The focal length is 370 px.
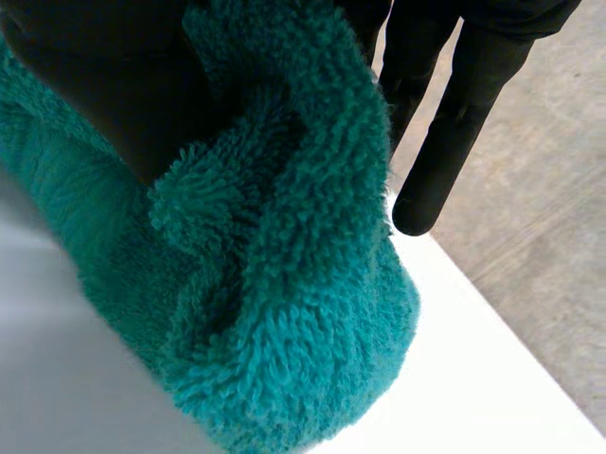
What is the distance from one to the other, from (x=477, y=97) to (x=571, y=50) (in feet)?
1.997

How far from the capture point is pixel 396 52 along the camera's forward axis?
11.8 cm

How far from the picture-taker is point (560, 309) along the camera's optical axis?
20.42 inches

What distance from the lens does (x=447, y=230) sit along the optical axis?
0.629m

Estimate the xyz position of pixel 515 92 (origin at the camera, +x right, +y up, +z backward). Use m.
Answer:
(0.346, 0.211, -0.593)

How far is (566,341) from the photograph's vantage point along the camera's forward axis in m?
0.509

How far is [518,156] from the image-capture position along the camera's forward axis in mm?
578

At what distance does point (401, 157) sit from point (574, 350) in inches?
15.78

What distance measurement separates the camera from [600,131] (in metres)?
0.519

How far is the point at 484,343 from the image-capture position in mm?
383

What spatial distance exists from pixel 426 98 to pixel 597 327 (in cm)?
44.6

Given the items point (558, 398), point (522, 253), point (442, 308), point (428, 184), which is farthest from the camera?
point (522, 253)

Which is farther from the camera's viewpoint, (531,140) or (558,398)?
(531,140)

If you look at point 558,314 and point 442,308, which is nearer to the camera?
point 442,308

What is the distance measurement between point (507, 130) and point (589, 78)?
12.0 centimetres

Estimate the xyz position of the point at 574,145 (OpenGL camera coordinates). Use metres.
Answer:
(0.398, 0.114, -0.536)

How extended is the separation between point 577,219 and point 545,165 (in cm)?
9.2

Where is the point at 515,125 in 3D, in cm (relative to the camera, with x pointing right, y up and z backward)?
(34.2, 15.6, -58.6)

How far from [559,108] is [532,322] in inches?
12.63

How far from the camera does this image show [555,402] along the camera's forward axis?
42.4 centimetres

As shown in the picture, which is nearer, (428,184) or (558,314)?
(428,184)

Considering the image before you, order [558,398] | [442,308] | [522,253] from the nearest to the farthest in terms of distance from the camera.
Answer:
[442,308] → [558,398] → [522,253]

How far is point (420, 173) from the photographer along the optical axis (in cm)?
12.3
